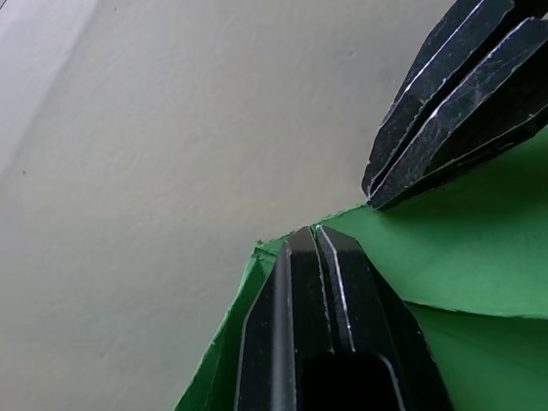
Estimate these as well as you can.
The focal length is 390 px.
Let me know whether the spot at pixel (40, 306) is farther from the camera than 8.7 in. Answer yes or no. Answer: no
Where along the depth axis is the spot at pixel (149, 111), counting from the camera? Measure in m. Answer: 0.131 m
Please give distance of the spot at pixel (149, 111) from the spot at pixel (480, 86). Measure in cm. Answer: 10.0 cm
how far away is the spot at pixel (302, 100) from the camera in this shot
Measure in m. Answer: 0.121 m
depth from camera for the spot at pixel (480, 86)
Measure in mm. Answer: 72 mm
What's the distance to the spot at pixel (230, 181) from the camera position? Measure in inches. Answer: 4.5 in
